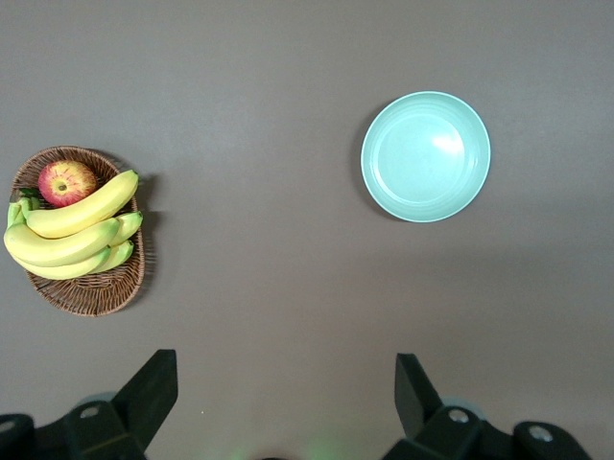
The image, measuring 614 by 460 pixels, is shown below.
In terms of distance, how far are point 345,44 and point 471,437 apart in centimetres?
58.1

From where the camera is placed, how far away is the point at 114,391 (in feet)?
2.250

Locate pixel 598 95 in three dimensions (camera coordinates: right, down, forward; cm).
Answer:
(44.6, -21.5, 57.2)

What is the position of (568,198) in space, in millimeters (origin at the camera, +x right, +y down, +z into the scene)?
(422, -58, 602)

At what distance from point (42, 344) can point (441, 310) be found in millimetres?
719

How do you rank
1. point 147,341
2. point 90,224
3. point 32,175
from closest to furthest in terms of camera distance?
point 90,224 → point 32,175 → point 147,341

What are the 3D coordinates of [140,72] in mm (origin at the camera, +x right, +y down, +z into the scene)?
(-265, -254, 577)

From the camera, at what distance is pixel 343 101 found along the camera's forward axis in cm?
58.1

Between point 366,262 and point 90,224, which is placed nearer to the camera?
point 90,224

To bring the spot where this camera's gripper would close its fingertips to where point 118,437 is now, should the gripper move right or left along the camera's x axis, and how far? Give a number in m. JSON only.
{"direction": "left", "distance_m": 0.035}

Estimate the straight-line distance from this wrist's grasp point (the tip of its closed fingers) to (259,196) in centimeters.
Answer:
47.0

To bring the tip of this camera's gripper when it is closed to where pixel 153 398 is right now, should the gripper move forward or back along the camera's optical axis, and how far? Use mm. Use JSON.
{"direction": "back", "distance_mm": 37}

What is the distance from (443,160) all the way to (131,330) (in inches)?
23.98

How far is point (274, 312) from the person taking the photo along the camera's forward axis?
0.650 metres

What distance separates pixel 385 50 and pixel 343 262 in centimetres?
34.0

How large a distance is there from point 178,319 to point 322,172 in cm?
36.1

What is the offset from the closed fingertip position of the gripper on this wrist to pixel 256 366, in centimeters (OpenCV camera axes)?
(-8.6, 17.7, 50.6)

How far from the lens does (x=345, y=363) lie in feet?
2.185

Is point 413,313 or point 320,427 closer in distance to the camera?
point 413,313

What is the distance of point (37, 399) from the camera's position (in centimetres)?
69.1

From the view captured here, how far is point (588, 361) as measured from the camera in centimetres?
65.7

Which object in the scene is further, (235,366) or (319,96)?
(235,366)

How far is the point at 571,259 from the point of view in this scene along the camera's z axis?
622 millimetres

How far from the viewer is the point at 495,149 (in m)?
0.589

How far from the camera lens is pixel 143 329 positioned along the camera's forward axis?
0.661 m

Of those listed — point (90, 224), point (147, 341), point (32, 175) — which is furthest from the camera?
point (147, 341)

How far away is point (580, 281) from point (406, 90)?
44.0 cm
